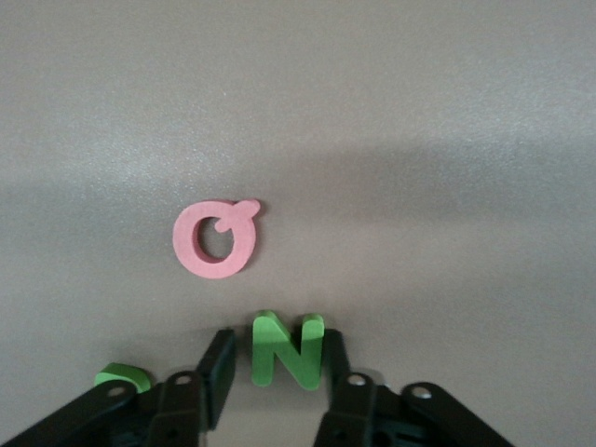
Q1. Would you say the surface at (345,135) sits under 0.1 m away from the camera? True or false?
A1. False

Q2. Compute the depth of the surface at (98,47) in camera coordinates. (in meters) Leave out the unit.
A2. 0.144

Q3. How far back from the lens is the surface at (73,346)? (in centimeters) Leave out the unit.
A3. 16.5

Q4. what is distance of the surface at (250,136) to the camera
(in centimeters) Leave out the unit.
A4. 14.6

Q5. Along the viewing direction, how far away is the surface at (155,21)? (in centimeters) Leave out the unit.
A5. 14.2

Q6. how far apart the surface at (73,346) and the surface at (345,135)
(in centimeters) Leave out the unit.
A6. 15.4

